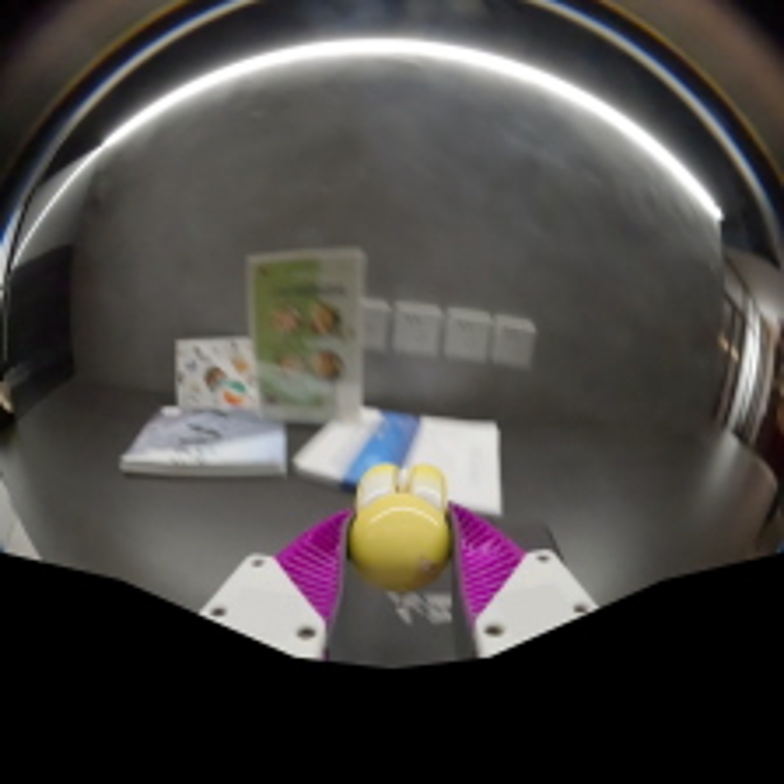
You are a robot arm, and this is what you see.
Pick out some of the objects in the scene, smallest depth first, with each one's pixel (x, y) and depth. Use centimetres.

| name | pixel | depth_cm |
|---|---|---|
| white book | [173, 442] | 42.9 |
| blue and white booklet | [341, 453] | 46.7 |
| white illustrated card | [211, 372] | 57.9 |
| white wall socket | [376, 316] | 58.8 |
| white wall socket | [418, 327] | 59.4 |
| white wall socket | [512, 337] | 59.8 |
| white wall socket | [467, 334] | 59.9 |

